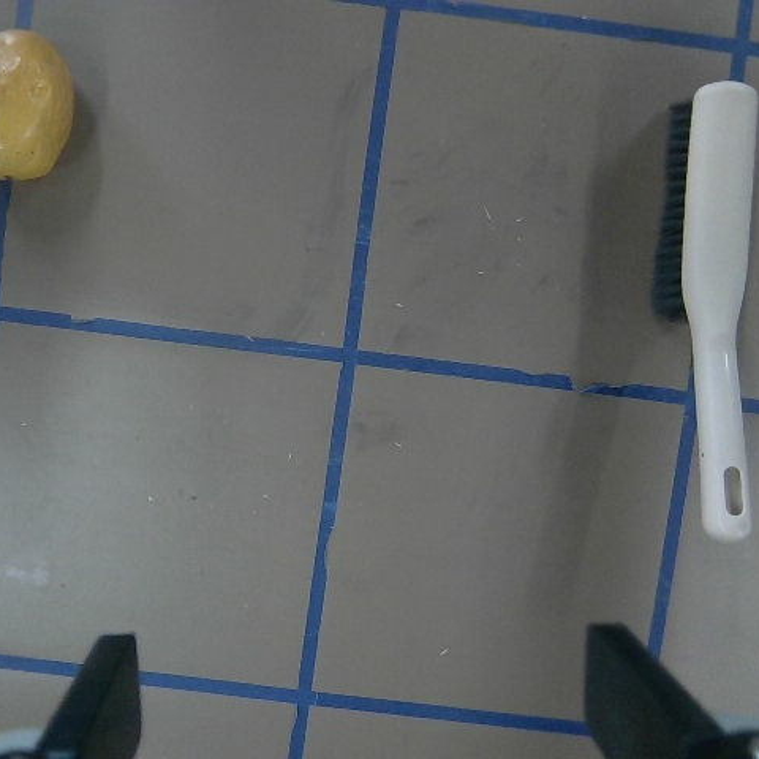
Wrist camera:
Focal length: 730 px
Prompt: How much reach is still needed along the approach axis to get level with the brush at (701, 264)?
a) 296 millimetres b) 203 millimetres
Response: a)

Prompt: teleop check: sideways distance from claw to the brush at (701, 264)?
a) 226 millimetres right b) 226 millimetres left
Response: a)

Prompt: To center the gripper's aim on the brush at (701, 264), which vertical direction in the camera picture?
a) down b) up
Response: b)

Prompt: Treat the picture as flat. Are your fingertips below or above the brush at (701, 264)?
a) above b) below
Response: b)

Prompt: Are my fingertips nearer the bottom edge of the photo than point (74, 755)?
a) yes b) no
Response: b)

